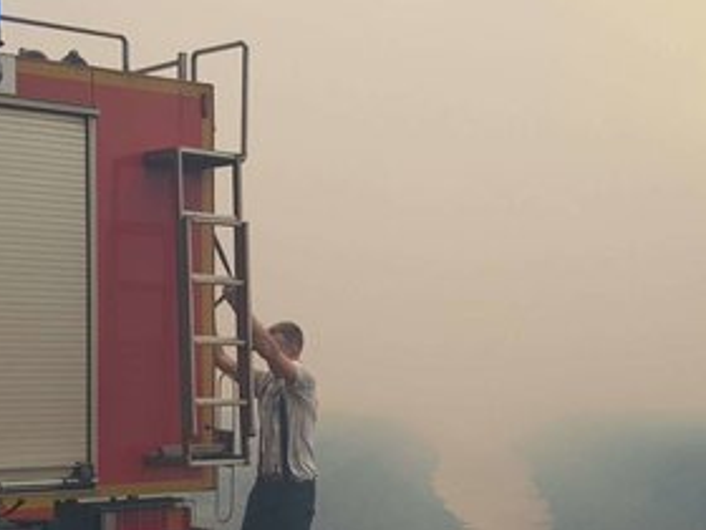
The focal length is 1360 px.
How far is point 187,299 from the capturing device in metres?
6.86

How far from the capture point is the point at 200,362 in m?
7.03

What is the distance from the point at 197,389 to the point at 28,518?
111 centimetres

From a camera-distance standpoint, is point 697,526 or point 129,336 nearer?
point 129,336

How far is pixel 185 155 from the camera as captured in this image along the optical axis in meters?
6.94

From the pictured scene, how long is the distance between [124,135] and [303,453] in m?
2.21

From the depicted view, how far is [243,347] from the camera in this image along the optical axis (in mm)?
7074

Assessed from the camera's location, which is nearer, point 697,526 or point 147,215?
point 147,215

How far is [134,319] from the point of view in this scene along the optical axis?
6.81 m

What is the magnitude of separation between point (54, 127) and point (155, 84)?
0.64 m

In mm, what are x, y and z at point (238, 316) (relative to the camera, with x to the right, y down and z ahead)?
(-603, 273, 7135)

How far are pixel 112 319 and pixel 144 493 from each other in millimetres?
890

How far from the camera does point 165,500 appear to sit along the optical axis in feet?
22.5

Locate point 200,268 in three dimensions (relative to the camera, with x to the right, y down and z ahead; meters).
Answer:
(-0.80, 0.02, 7.09)

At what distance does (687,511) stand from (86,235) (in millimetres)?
71953

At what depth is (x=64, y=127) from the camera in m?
6.63

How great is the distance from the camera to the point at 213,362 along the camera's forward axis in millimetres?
7089

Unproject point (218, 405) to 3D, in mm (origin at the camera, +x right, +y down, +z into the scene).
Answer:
(-696, 722, 6979)

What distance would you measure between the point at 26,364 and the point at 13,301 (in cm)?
31

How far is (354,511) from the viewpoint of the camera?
214ft
